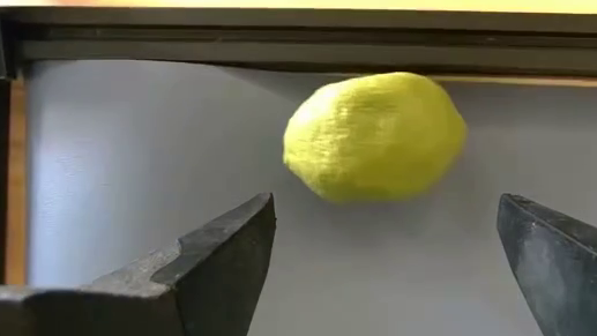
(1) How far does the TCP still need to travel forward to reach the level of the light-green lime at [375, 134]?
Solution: Approx. 9 millimeters
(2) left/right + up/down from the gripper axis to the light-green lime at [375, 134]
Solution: 4 millimeters to the left; 20 millimeters up
